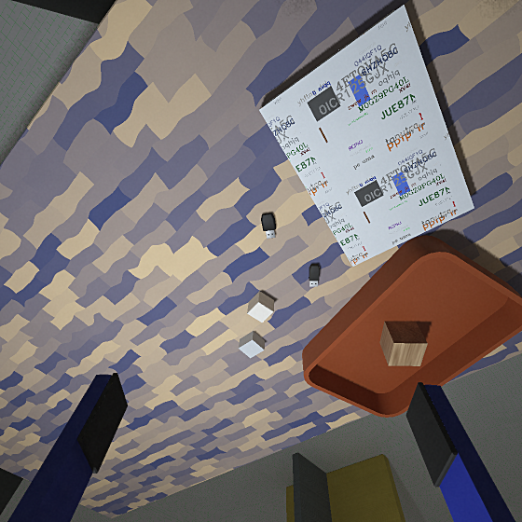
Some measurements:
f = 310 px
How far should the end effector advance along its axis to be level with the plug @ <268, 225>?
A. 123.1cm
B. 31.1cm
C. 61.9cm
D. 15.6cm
B
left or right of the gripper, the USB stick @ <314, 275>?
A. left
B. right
B
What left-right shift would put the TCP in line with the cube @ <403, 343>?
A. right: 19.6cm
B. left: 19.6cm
A
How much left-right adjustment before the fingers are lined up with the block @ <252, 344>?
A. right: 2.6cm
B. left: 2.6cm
B
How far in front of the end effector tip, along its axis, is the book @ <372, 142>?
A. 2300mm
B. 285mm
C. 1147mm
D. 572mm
B
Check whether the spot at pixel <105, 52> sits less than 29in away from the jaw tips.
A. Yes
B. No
A
